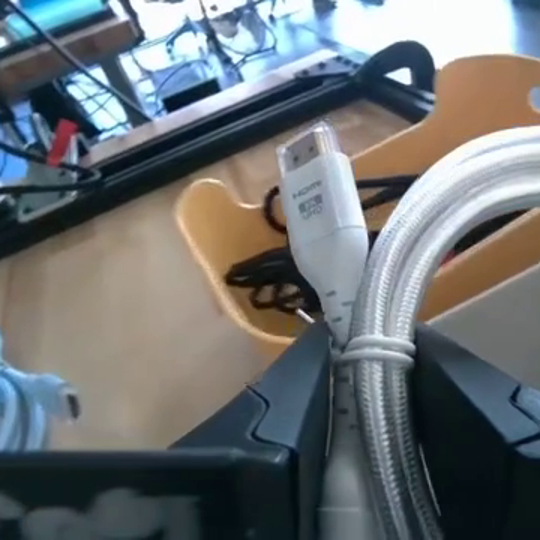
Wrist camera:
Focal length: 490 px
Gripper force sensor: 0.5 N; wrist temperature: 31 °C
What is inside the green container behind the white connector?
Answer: The container is orange-yellow, not green, and it has black cords in it.
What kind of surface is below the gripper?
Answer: A light wooden tabletop
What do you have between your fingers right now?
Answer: You are holding a coiled white braided HDMI cable.
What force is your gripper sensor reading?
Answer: 0.5 N
To grasp the plug at (311, 189), what opening width is needed?
Answer: 1.9 cm
